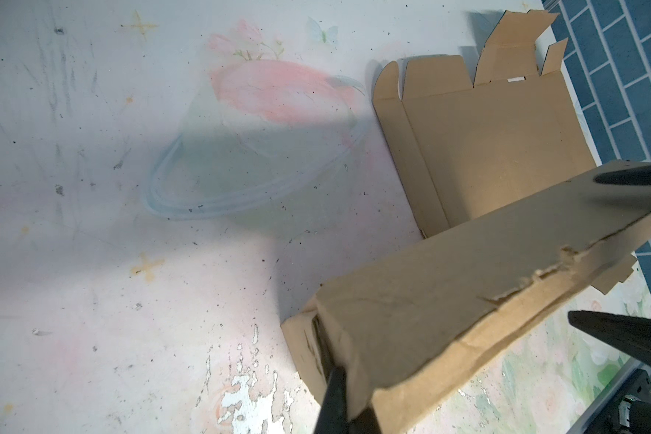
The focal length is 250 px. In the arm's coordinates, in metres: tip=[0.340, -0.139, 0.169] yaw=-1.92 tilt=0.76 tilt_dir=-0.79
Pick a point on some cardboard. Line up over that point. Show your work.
Cardboard: at (485, 143)
Going straight down, the gripper lands at: (277, 324)
Gap right in the image ≈ 0.314 m
Gap up in the image ≈ 0.245 m
Image right, in the arm's axes = (cos(yaw), sin(yaw)) = (cos(-1.92), sin(-1.92)) = (-0.342, -0.940)
Image up, in the arm's axes = (-sin(yaw), cos(yaw)) = (0.940, -0.342)
Move = gap right * image right + gap up * image up = 0.314 * (-0.342, -0.940) + 0.245 * (0.940, -0.342) = (0.123, -0.379) m
Goal = tip + move = (0.340, -0.139) + (0.123, -0.379) = (0.463, -0.518) m
Distance to move = sqrt(0.123^2 + (-0.379)^2) = 0.398 m
Already lined up (within 0.02 m)? 0.398 >= 0.02, so no
